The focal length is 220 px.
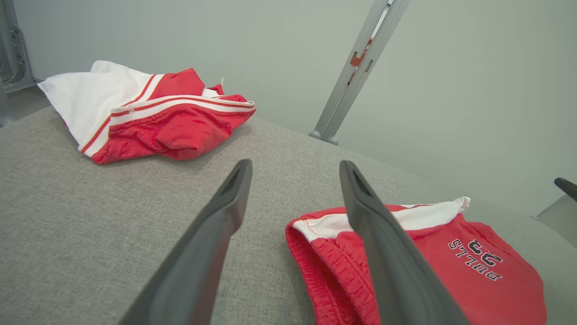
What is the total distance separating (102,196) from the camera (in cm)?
18.5

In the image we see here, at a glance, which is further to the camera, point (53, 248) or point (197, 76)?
point (197, 76)

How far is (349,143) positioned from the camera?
74.8cm

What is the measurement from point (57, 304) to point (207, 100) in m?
0.21

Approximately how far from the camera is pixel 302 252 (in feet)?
0.58

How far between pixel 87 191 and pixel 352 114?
2.137 ft

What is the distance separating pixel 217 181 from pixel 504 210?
1.991 ft

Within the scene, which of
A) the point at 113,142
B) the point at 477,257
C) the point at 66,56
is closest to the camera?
the point at 113,142

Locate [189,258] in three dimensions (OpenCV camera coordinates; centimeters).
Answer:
(-2.7, 2.9, 6.0)

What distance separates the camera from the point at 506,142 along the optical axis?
691mm

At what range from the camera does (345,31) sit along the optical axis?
57.0cm

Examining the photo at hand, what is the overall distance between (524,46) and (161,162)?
2.866 feet

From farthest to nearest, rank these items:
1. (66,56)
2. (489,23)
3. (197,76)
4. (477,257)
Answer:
(66,56) → (489,23) → (197,76) → (477,257)

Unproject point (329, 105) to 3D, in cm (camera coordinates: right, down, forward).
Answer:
(12.9, -15.4, 68.4)

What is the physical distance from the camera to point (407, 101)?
65.2cm

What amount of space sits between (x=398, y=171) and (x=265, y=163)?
0.926ft

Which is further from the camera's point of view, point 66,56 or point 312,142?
point 66,56

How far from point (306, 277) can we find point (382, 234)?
0.11m

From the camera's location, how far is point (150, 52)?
0.64m

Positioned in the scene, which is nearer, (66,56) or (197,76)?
(197,76)

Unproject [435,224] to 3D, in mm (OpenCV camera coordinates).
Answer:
(189, 89, 277)

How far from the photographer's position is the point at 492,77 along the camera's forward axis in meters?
0.59

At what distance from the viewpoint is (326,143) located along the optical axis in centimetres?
40.9
